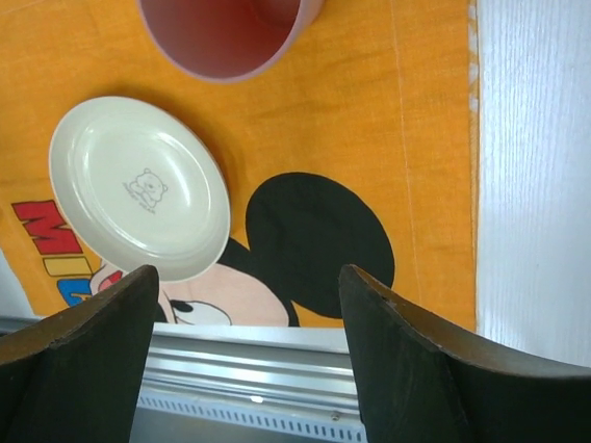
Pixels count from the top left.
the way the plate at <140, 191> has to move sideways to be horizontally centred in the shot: right.
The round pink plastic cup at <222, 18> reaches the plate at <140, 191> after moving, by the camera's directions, 9.6 cm to the left, 10.5 cm down and 15.4 cm forward.
